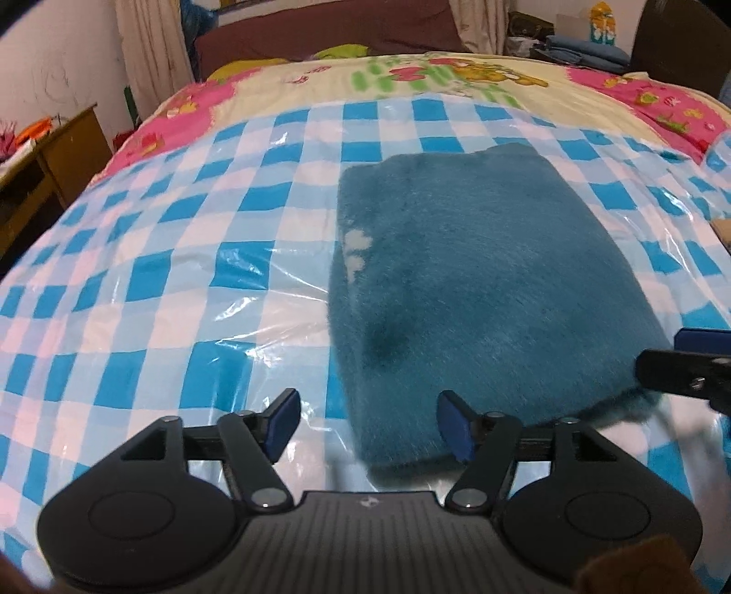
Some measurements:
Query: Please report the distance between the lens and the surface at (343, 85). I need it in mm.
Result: Roughly 656mm from the viewpoint.
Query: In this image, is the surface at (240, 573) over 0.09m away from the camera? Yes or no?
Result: no
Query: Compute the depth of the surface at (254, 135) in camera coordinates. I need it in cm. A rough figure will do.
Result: 46cm.
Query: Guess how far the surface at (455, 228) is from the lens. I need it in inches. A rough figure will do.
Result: It's about 9in away.
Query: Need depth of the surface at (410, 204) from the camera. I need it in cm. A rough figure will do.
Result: Depth: 25cm.
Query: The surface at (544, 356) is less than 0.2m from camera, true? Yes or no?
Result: yes
